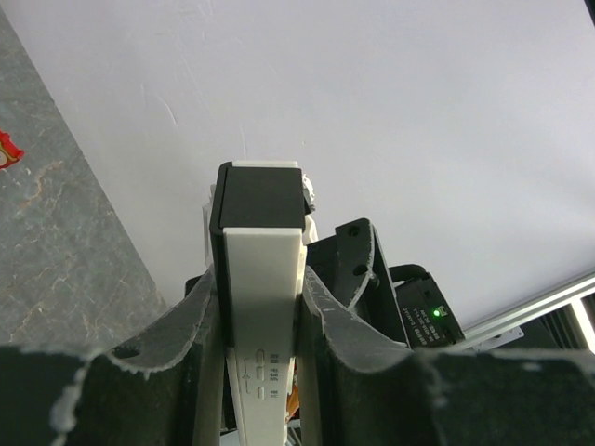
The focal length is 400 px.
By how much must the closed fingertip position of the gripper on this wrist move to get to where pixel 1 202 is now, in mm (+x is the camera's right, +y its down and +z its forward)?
(-329, -44, 286)

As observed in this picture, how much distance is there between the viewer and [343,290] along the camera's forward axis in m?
0.209

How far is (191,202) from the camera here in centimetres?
77.8

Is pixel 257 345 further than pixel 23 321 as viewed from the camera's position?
No

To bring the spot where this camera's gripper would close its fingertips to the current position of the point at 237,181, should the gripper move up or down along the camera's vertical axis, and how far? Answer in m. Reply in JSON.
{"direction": "up", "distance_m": 0.030}

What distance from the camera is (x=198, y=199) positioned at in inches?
30.65

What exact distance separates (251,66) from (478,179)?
1.595 feet

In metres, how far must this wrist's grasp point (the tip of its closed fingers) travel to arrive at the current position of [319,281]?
0.030

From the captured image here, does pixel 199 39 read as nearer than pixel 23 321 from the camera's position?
No

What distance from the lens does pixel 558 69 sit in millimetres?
769

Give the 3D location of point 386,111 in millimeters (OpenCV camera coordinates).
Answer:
(166, -212, 771)

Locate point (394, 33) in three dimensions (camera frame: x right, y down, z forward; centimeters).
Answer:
(17.7, -34.8, 74.7)

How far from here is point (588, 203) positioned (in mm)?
815

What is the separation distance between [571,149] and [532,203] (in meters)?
0.122

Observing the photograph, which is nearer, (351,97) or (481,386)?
(481,386)

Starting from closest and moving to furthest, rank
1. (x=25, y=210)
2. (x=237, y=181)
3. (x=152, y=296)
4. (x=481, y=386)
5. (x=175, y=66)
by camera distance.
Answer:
(x=481, y=386) → (x=237, y=181) → (x=25, y=210) → (x=152, y=296) → (x=175, y=66)

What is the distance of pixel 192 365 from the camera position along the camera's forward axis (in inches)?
2.58

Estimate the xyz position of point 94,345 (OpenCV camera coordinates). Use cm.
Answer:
(-25.5, 15.3, 48.1)

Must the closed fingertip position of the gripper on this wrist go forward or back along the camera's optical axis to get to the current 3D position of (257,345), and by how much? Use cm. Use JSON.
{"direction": "back", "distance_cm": 2.8}

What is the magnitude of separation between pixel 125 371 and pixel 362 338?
5.4cm

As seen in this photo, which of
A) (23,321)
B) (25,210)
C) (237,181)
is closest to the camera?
(237,181)

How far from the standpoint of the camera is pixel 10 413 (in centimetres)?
2.9

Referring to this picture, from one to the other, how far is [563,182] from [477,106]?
22.7 centimetres

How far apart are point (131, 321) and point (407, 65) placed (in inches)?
25.90

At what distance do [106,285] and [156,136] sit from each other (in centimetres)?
32.1

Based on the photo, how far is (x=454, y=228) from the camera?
0.815 metres

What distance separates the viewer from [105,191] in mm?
720
